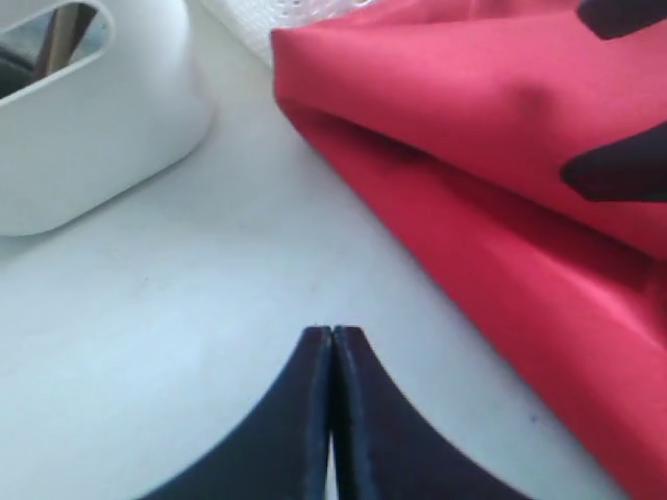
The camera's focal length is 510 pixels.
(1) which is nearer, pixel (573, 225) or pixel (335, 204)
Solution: pixel (573, 225)
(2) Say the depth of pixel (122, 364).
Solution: approx. 24.2 centimetres
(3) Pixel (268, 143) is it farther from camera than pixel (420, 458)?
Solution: yes
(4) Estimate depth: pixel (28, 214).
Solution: approx. 26.0 centimetres
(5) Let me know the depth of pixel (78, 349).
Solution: approx. 24.7 centimetres
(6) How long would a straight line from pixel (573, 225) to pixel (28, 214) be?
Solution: approx. 26.1 centimetres
